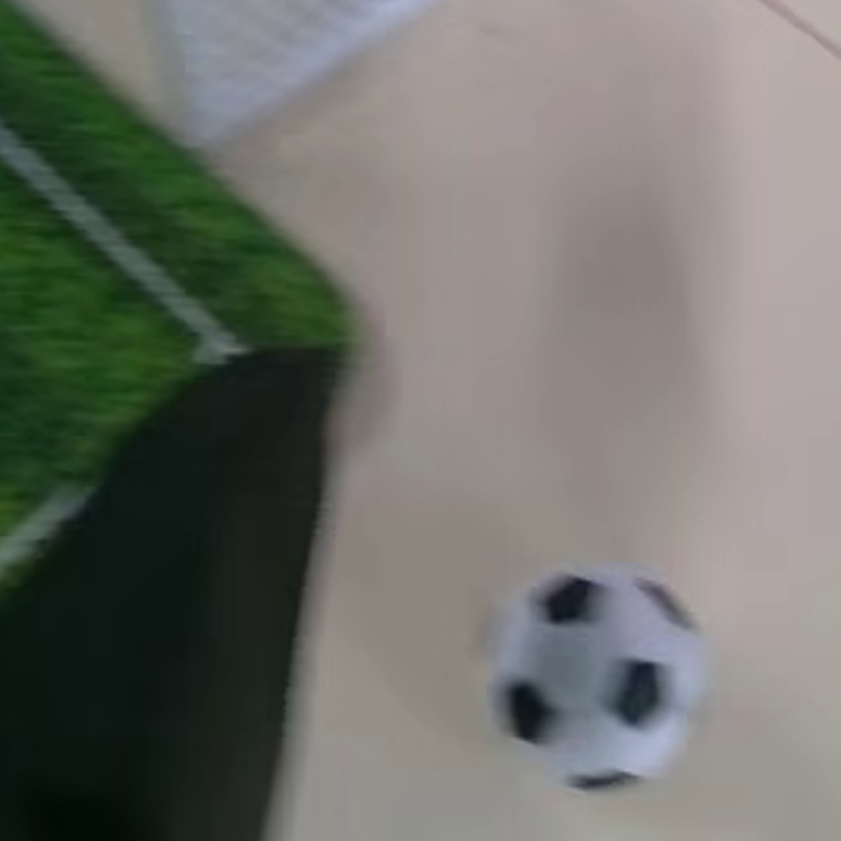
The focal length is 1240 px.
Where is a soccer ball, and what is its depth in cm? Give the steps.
Position in the image: (597, 660)
Edge pixels: (597, 569), (597, 789)
Apparent size = 789 - 569 = 220 px
Actual size: about 2.2 cm
Distance from the camera = focal length * actual size / apparent size = 1240 * 2.2 / 220 = 12.4 cm
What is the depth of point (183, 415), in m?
0.08
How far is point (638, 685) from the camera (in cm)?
12.5
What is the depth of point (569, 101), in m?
0.19
